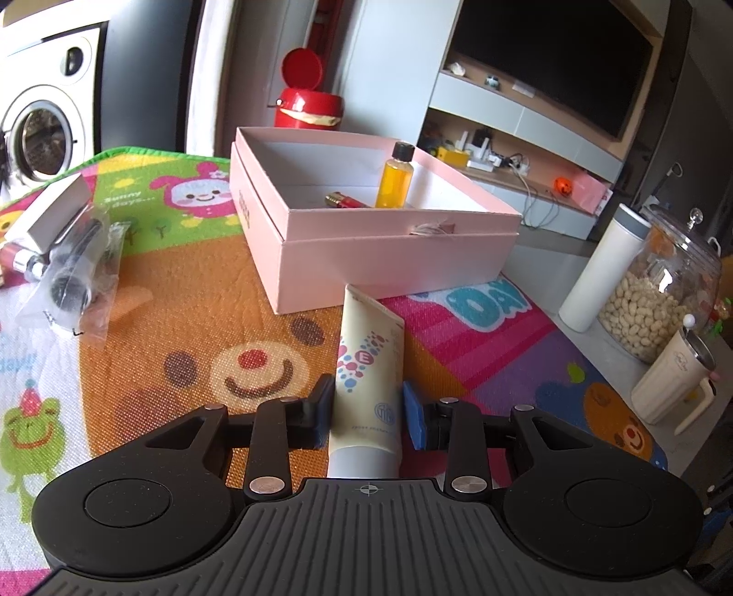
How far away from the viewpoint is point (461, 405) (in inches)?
3.95

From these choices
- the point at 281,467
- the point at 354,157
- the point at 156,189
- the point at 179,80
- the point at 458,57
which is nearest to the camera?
the point at 281,467

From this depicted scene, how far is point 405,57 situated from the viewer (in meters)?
1.315

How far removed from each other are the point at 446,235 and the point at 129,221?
0.862 feet

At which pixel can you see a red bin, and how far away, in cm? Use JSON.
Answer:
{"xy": [307, 106], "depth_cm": 103.4}

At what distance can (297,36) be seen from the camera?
41.49 inches

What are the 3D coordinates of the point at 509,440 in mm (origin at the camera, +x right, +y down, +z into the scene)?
(42, 41, 89)

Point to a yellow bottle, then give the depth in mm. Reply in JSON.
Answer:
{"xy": [395, 181], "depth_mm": 320}

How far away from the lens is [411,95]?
1.451 metres

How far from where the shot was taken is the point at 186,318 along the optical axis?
18.3cm

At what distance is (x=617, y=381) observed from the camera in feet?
1.412

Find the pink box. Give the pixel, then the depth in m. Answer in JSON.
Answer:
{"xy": [394, 257], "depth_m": 0.218}

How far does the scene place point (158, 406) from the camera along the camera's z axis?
13.6cm

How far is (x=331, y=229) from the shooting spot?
0.183 metres

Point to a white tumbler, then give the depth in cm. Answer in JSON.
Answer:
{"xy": [603, 271], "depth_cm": 45.3}

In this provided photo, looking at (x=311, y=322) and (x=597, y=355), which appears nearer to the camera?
(x=311, y=322)

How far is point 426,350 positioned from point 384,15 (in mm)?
1646

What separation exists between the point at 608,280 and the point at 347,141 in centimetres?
44.7

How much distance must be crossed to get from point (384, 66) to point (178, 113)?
0.962 m

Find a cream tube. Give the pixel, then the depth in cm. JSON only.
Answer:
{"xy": [369, 372], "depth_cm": 14.9}

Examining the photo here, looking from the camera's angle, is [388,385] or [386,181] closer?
[388,385]

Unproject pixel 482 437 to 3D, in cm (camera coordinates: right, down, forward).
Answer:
(2.9, 3.4, 7.9)

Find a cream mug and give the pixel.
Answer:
(674, 385)
